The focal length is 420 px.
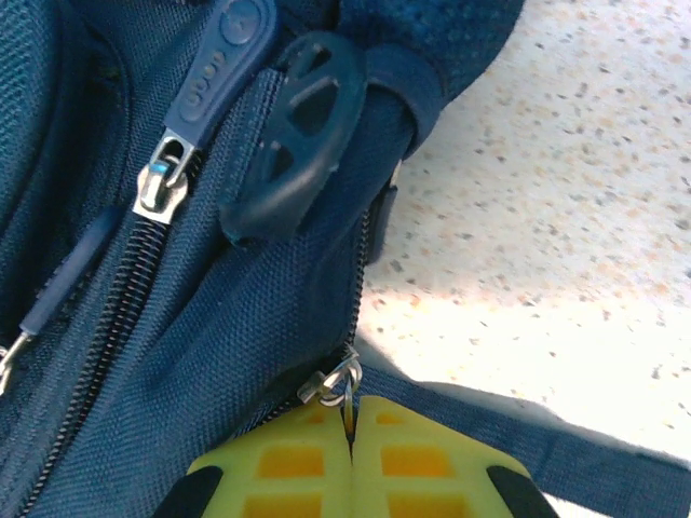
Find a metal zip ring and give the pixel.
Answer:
(337, 380)

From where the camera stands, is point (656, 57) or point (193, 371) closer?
point (193, 371)

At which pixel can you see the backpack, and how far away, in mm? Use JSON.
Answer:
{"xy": [195, 325], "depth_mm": 76}

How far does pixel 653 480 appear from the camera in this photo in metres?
0.144

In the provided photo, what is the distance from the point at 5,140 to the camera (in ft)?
0.273

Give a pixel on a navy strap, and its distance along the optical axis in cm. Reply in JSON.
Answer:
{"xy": [583, 459], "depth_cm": 14.8}

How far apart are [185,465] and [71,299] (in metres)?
0.045

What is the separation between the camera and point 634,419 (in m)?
0.148

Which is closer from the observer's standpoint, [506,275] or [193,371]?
[193,371]

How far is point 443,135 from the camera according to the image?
6.29 inches

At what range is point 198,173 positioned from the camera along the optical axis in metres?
0.081

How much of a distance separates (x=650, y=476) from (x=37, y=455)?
182mm

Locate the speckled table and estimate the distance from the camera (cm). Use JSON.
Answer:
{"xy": [561, 162], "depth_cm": 15.3}

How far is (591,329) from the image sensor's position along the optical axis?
0.150 m

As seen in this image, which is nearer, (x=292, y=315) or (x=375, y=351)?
(x=292, y=315)

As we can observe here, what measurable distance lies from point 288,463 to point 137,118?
79mm

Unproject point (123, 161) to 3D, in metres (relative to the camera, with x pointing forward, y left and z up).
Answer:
(0.094, 0.050, 0.023)

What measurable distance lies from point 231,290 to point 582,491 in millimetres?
146

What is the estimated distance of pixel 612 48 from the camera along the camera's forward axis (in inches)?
5.92

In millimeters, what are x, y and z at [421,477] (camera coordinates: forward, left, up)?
(62, -11, -32)

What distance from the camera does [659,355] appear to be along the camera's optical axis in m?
0.147
